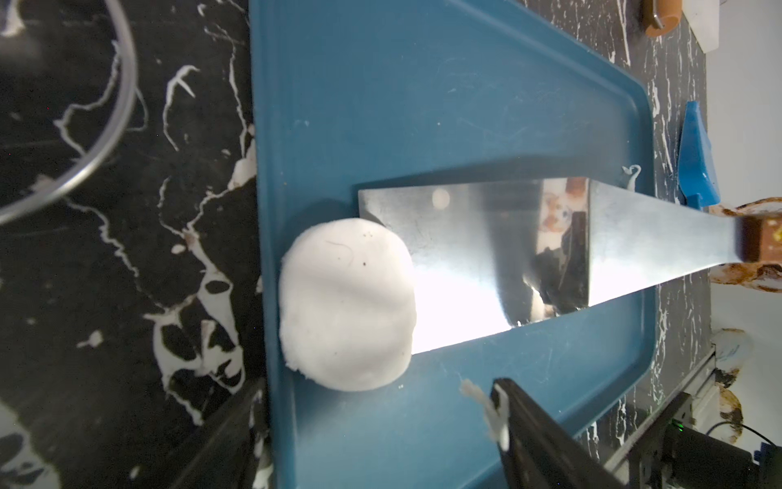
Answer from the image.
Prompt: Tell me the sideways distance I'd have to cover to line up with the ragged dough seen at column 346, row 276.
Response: Looks like 1.3 centimeters left.

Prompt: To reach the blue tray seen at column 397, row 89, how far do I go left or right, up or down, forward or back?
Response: Looks like 0.7 centimeters right, 8.9 centimeters up and 8.2 centimeters forward.

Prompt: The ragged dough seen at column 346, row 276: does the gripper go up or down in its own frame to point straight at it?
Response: In the tool frame, the vertical direction toward the ragged dough seen at column 346, row 276 is up.

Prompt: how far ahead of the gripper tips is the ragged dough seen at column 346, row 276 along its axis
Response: 2.0 centimeters.

